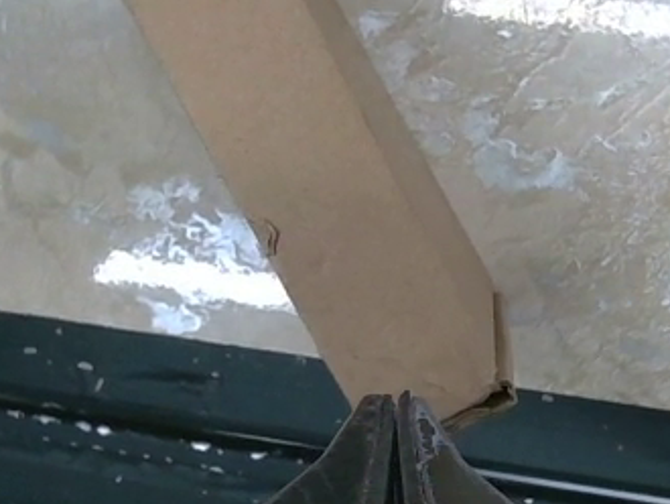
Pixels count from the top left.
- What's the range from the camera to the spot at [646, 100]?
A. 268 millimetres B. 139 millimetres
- A.
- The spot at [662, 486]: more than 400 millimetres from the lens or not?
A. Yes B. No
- B.
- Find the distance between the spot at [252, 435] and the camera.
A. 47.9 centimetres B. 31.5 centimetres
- B.
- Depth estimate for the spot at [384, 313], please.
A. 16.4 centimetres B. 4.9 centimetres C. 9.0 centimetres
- A.
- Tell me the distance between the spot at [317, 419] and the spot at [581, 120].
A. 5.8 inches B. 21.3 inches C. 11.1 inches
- A.
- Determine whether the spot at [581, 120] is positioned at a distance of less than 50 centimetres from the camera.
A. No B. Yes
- B.
